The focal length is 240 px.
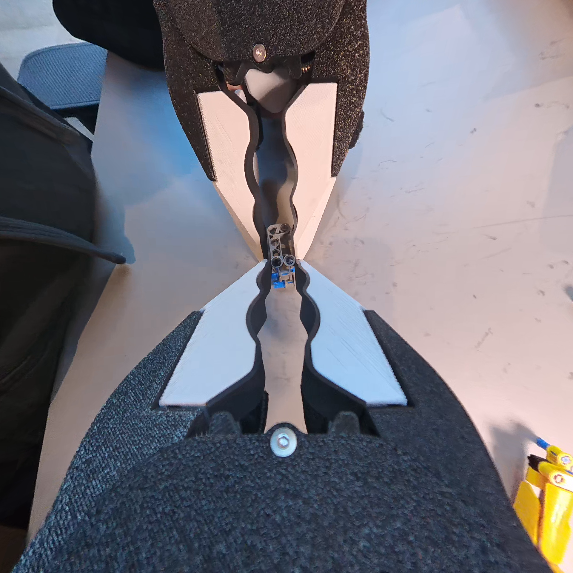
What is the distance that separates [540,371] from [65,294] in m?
0.33

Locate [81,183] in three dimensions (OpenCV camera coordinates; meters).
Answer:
(-0.156, -0.078, 0.183)

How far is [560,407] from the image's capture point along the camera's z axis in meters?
0.15

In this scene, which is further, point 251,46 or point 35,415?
point 35,415

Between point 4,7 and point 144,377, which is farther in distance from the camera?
point 4,7

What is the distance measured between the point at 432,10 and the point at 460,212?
18.3 centimetres

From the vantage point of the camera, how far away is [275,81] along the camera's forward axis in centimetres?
13.0

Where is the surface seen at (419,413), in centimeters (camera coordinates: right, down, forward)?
(3.4, 3.2, 6.1)

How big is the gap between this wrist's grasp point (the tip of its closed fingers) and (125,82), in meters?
0.24

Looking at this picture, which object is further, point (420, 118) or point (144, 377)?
point (420, 118)

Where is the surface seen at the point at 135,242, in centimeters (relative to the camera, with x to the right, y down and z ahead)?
(-12.2, -3.5, 19.4)

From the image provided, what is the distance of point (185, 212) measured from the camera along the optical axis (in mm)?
195

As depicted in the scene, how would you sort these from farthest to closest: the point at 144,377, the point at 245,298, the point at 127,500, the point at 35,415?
the point at 35,415, the point at 245,298, the point at 144,377, the point at 127,500

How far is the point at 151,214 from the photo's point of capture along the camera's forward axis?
0.647ft

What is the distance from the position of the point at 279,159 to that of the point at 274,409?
0.19 meters

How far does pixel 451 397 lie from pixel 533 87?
0.27 metres

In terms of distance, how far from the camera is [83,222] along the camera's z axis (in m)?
0.18

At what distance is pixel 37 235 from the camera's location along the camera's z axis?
0.440 feet

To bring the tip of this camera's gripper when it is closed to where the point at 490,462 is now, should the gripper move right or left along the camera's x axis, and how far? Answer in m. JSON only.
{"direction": "right", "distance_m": 0.044}

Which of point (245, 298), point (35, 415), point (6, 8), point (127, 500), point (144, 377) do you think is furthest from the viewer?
point (6, 8)

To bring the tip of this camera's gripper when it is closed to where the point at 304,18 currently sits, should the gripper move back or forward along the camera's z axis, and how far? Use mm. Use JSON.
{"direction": "back", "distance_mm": 55}

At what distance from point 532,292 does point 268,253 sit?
0.18m

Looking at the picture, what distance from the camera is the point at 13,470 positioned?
17.1 cm

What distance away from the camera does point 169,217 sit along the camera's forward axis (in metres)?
0.20

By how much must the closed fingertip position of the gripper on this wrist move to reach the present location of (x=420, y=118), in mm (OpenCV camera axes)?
(106, -119, 38)

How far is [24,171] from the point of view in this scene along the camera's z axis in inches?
5.69

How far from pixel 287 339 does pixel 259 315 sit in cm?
7.4
